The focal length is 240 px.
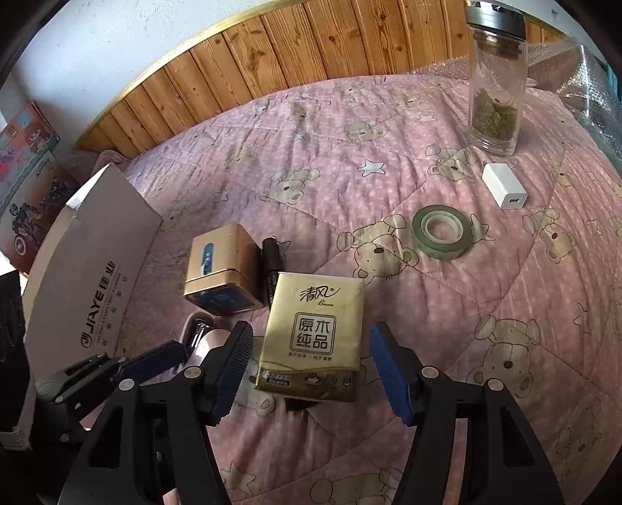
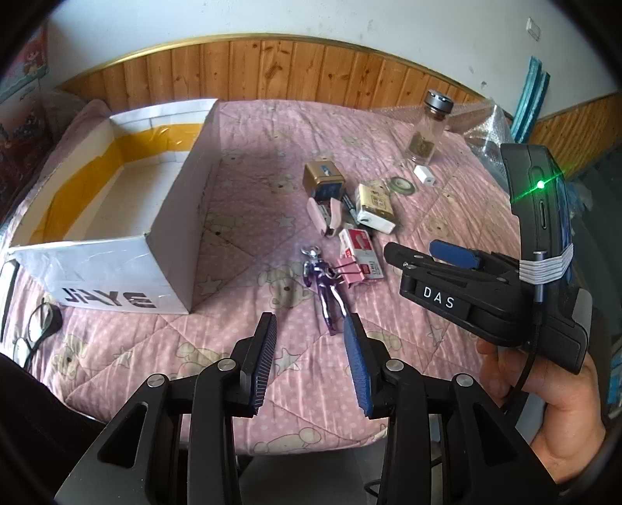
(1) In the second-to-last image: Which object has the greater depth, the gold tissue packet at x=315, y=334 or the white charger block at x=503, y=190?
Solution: It would be the white charger block.
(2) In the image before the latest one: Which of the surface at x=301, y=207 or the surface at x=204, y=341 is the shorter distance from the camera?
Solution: The surface at x=204, y=341 sits closer.
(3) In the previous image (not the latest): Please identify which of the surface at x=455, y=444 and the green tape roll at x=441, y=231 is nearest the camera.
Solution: That's the surface at x=455, y=444.
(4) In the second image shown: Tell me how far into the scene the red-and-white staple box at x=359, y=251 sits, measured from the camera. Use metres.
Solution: About 0.282 m from the camera.
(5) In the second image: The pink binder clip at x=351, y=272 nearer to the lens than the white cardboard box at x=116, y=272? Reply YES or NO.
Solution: NO.
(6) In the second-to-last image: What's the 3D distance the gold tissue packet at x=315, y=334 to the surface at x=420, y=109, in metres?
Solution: Approximately 0.340 m.
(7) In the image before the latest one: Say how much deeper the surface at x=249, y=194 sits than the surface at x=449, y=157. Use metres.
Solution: Looks like 0.054 m.
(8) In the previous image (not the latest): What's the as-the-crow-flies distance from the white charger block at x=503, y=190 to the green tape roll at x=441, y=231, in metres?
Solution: Best guess: 0.077 m.
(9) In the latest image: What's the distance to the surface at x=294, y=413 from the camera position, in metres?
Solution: Looks like 0.186 m.
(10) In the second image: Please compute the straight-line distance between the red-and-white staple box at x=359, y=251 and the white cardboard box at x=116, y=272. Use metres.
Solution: 0.257 m or so.
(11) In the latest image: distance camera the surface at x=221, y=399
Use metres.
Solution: Its depth is about 0.061 m.
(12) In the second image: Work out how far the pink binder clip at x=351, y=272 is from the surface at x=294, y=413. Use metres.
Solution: Best guess: 0.158 m.
